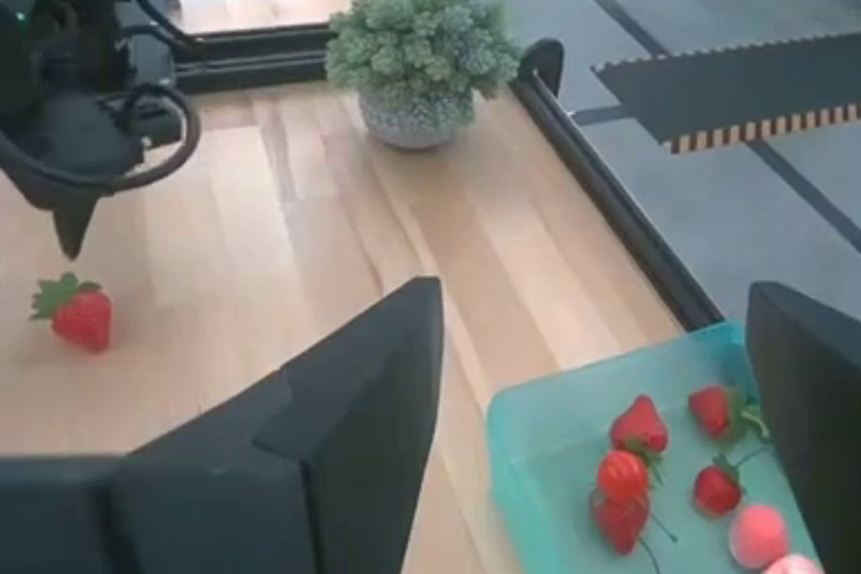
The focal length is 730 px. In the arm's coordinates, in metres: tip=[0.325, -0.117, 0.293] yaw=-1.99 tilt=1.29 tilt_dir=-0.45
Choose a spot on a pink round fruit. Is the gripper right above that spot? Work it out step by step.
Pink round fruit: at (758, 541)
Spot straight below the gripper: below the image
Gap right in the image ≈ 0.145 m
Gap up in the image ≈ 0.122 m
Image right, in the arm's axes = (cos(yaw), sin(yaw)) = (cos(-1.99), sin(-1.99)) = (-0.407, -0.913)
Image up, in the arm's axes = (-sin(yaw), cos(yaw)) = (0.913, -0.407)
Move = gap right × image right + gap up × image up = 0.145 × (-0.407, -0.913) + 0.122 × (0.913, -0.407) = (0.052, -0.182) m
New position = tip + move = (0.325, -0.117) + (0.052, -0.182) = (0.377, -0.299) m
Length of the move = √(0.052² + (-0.182)²) = 0.189 m
Lined up (within 0.02 m)? 0.189 ≥ 0.02, so no
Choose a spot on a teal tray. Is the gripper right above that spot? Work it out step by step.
Teal tray: at (550, 418)
Spot straight below the gripper: below the image
Gap right in the image ≈ 0.034 m
Gap up in the image ≈ 0.178 m
Image right, in the arm's axes = (cos(yaw), sin(yaw)) = (cos(-1.99), sin(-1.99)) = (-0.407, -0.913)
Image up, in the arm's axes = (-sin(yaw), cos(yaw)) = (0.913, -0.407)
Move = gap right × image right + gap up × image up = 0.034 × (-0.407, -0.913) + 0.178 × (0.913, -0.407) = (0.149, -0.103) m
New position = tip + move = (0.325, -0.117) + (0.149, -0.103) = (0.474, -0.220) m
Length of the move = √(0.149² + (-0.103)²) = 0.181 m
Lined up (within 0.02 m)? 0.181 ≥ 0.02, so no
